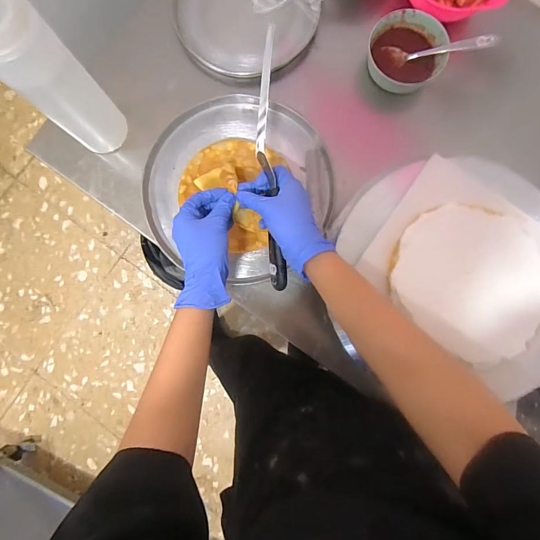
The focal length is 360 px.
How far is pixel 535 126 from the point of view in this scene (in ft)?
2.252

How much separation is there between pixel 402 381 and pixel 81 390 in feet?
4.085

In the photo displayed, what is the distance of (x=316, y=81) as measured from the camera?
1.951ft

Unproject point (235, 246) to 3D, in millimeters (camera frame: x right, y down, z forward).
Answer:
(-50, -35, 520)

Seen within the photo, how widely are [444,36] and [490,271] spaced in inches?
14.56

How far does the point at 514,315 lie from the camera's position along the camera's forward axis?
399 mm

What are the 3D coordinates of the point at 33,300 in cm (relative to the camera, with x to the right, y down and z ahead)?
(-83.8, 10.5, 126.5)

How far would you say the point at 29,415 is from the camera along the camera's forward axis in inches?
49.01

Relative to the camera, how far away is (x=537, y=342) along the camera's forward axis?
1.317 ft

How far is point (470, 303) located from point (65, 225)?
1.322 meters

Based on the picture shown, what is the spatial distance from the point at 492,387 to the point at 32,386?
139.9cm

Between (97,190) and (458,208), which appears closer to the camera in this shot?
(458,208)

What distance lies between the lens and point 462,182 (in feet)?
1.344

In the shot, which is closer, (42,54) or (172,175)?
(42,54)

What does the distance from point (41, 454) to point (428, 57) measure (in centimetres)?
156.4

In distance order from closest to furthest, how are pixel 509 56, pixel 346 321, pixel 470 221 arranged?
pixel 346 321 < pixel 470 221 < pixel 509 56

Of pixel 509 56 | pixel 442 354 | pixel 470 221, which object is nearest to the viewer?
pixel 442 354

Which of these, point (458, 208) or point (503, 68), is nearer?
point (458, 208)

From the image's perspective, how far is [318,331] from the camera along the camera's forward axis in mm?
549

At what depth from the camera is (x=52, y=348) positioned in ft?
4.162

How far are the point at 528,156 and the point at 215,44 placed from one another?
63.6 centimetres

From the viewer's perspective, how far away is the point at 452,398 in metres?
0.310

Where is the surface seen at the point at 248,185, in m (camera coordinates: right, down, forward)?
(-0.027, -0.107, 0.445)
